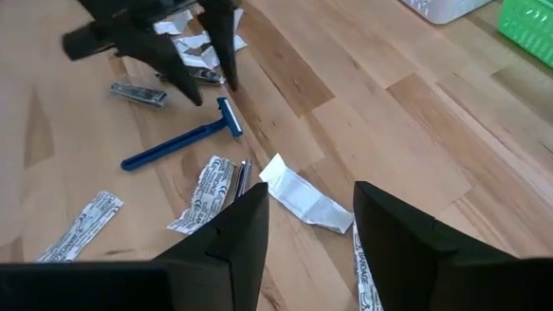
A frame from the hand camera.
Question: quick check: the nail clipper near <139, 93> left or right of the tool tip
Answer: left

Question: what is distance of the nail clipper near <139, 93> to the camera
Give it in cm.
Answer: 32.0 centimetres

